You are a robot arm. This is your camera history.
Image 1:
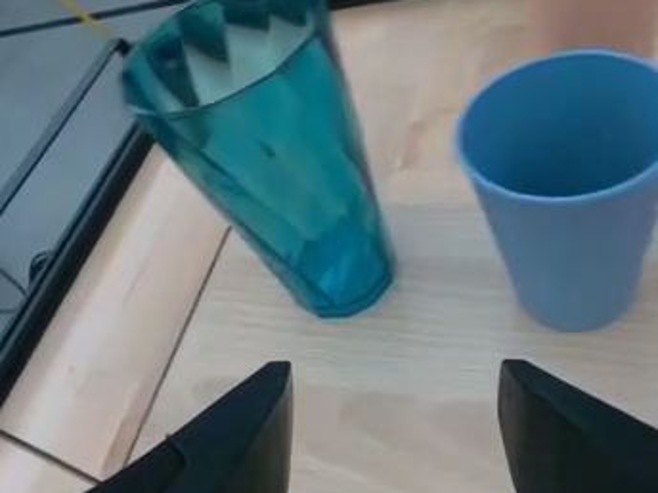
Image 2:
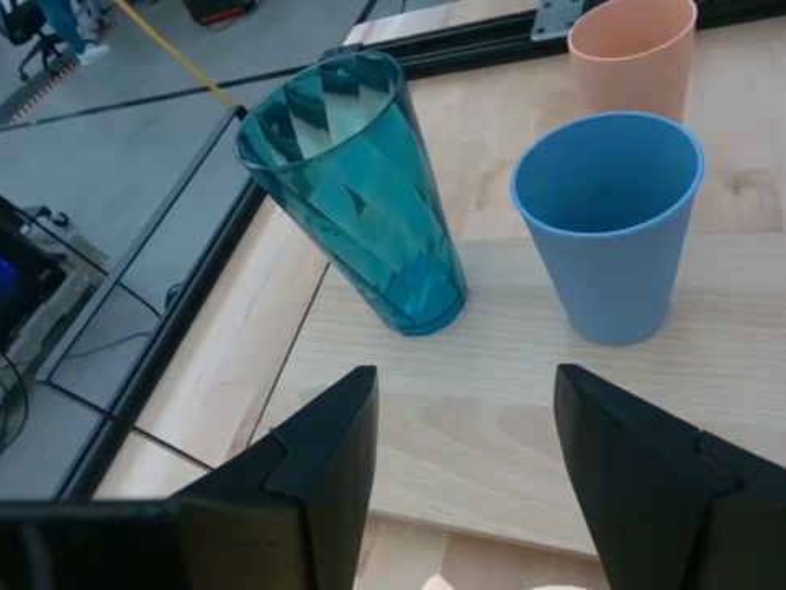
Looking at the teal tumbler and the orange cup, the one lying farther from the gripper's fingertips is the orange cup.
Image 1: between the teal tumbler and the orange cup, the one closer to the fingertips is the teal tumbler.
